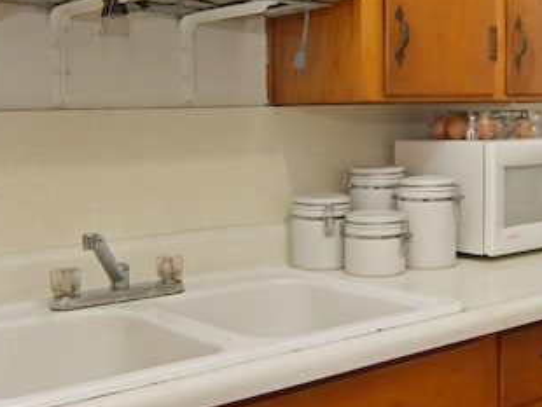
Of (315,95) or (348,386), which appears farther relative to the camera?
(315,95)

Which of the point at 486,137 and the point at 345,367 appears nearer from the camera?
the point at 345,367

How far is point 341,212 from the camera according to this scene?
1.97m

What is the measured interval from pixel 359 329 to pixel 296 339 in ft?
0.42

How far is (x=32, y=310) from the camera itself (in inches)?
64.3

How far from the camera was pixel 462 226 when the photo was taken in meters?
2.07

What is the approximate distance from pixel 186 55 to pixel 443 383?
2.91 ft

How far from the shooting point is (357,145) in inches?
88.4

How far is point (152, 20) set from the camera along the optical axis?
1852 mm

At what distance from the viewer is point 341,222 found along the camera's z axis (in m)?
1.97

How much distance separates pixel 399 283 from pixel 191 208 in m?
0.48

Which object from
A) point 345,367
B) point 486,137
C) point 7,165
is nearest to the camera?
point 345,367

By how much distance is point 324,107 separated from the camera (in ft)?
7.16

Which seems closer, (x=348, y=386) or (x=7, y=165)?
(x=348, y=386)

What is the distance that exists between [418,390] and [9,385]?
70 centimetres

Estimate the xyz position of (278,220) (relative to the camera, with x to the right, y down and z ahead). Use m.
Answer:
(0.02, 0.04, 2.09)

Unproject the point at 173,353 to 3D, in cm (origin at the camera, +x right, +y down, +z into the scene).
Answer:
(-16, 25, 149)

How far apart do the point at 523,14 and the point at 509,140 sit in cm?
30

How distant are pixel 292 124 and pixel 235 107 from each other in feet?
0.57

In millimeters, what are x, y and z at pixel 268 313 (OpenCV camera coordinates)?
(-5, 234, 1881)

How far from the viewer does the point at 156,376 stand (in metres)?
1.17

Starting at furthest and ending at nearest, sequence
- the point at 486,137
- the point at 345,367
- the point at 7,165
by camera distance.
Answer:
the point at 486,137 → the point at 7,165 → the point at 345,367

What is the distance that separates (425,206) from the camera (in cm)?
197
